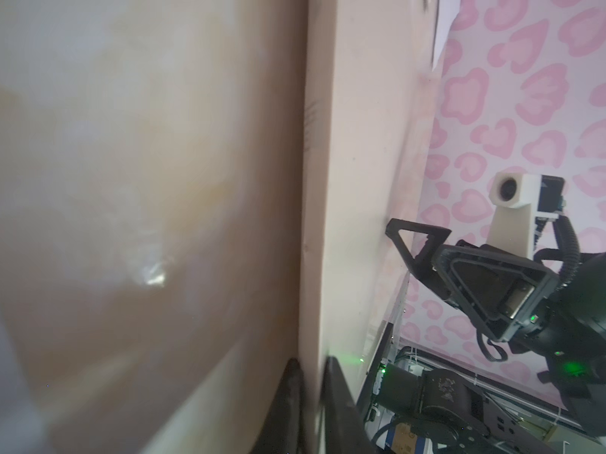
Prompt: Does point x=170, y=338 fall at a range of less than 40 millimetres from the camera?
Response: no

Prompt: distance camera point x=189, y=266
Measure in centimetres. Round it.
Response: Approximately 7 centimetres.

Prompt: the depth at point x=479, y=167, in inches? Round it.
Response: It's 20 inches away.

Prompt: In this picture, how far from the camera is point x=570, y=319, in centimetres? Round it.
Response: The depth is 23 centimetres.

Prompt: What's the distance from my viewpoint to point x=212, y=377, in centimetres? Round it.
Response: That's 9 centimetres.

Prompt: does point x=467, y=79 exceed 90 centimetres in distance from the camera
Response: no

